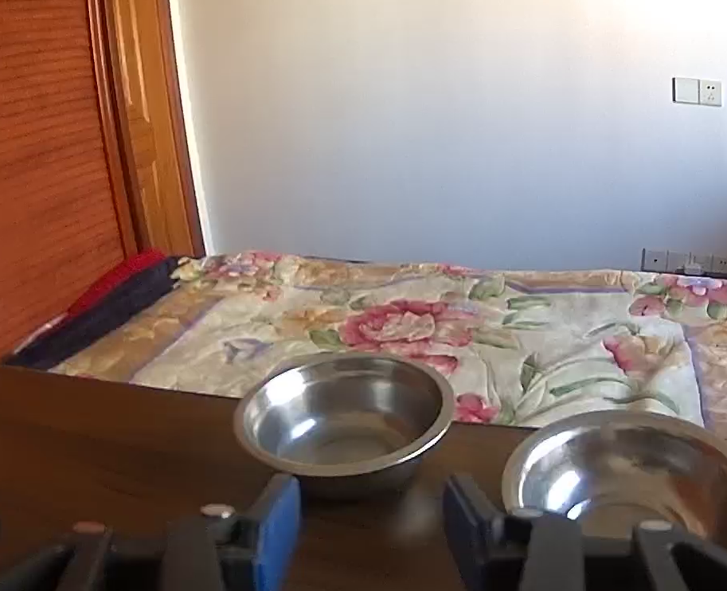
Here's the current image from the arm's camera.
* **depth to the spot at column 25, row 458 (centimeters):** 38.1
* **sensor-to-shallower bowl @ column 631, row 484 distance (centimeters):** 27.7
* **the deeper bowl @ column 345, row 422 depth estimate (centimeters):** 37.7
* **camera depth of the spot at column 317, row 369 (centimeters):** 38.2
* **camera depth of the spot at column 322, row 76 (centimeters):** 206.9
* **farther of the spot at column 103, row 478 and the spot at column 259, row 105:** spot at column 259, row 105
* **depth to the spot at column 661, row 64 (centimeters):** 162.4
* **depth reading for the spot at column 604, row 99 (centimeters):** 174.3
